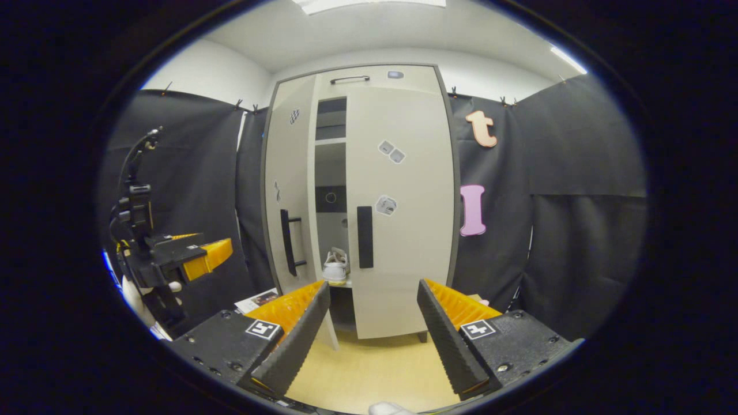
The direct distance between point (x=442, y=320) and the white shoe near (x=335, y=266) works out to 458 millimeters.
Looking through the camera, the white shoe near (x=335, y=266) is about 503 millimeters away.
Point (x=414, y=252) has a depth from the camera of 414 millimeters.
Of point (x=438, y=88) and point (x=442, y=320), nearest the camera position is point (x=442, y=320).
